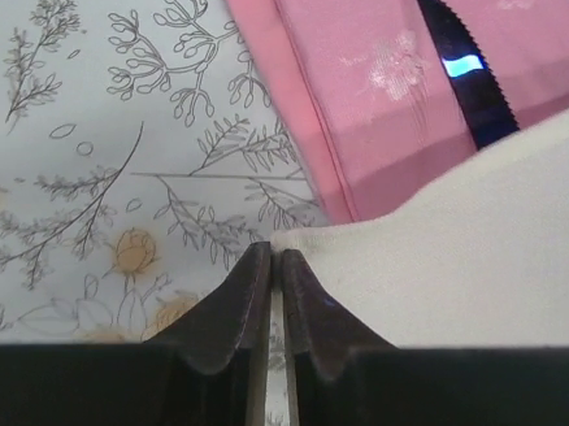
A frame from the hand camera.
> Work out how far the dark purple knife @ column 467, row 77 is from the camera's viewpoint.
203 mm
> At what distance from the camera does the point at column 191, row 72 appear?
203 mm
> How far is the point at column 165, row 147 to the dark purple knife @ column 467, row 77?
125 mm
